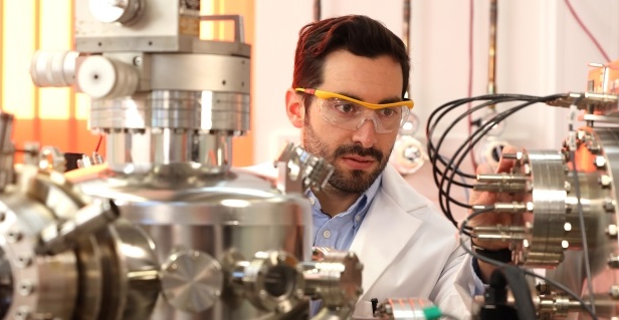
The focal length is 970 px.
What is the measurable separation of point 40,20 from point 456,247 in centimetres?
157

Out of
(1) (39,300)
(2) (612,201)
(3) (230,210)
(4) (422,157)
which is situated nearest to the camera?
(1) (39,300)

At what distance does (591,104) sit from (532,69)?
193 cm

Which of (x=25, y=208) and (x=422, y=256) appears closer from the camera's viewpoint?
(x=25, y=208)

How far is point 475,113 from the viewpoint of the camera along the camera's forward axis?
294 cm

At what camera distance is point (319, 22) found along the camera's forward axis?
6.92ft

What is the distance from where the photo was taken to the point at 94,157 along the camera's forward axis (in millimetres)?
1060

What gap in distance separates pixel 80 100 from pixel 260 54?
1.80 feet

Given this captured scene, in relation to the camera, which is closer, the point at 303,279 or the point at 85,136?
the point at 303,279

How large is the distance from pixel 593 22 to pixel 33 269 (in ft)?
8.29

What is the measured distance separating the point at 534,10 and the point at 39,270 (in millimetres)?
2523

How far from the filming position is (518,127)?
2955 mm

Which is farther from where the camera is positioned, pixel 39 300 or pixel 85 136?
pixel 85 136

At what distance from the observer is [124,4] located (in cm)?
73

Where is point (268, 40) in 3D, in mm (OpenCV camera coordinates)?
(-120, -354, 2881)

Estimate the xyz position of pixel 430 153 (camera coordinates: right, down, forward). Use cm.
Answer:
(15, -1, 121)

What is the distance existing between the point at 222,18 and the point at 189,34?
7 cm

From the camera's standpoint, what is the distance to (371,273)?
70.7 inches

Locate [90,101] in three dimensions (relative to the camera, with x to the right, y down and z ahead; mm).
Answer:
(-177, -47, 786)

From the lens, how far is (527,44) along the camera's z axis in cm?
292

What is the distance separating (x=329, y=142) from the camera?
1.92 m

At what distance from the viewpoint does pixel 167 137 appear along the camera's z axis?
0.77m

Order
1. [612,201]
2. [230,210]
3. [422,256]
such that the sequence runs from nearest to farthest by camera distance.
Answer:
[230,210]
[612,201]
[422,256]
